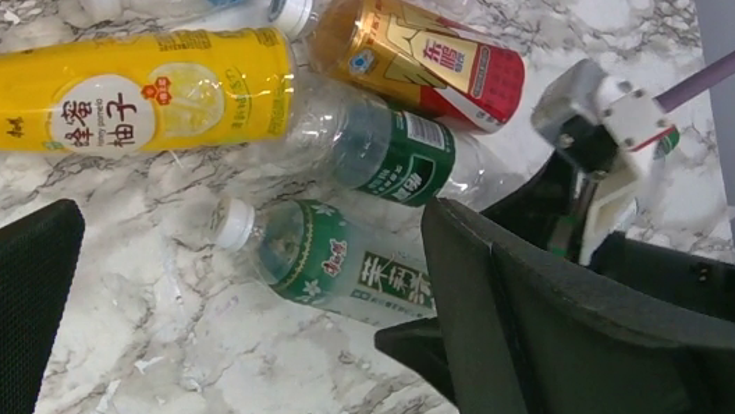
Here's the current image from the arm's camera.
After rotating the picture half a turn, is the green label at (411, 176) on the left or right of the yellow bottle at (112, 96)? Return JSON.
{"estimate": "left"}
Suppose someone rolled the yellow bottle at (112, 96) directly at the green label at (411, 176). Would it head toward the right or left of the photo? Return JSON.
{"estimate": "right"}
